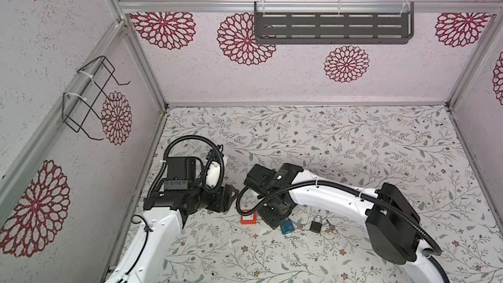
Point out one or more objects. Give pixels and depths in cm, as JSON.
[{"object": "black small padlock", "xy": [316, 227], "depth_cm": 91.5}]
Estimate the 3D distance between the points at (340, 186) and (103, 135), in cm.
73.1
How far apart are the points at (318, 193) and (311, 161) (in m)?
0.468
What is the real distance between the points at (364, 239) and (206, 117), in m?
0.731
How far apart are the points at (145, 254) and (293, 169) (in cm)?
32.1
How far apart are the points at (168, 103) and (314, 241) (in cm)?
82.6
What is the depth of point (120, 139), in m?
0.988
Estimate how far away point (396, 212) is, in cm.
58.3
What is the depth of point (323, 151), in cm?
109.8
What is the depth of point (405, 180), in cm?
102.5
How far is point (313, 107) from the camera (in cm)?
123.5
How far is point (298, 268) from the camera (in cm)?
84.4
